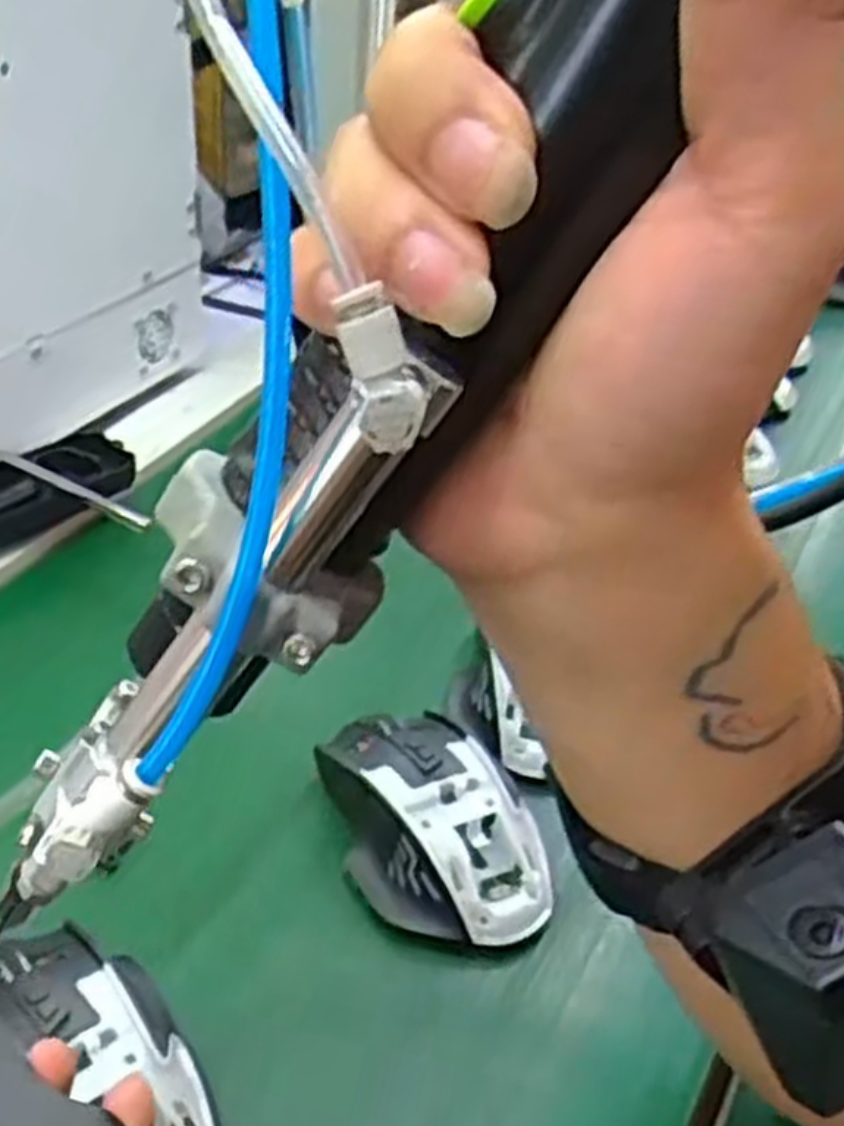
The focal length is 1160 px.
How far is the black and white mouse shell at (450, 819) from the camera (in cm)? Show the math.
Opposite edges: (435, 714), (435, 945)
True span ~ 9.1 cm
Apparent span = 945 - 714 = 231 px
Depth = focal length * true span / apparent span = 1160 * 9.1 / 231 = 45.7 cm
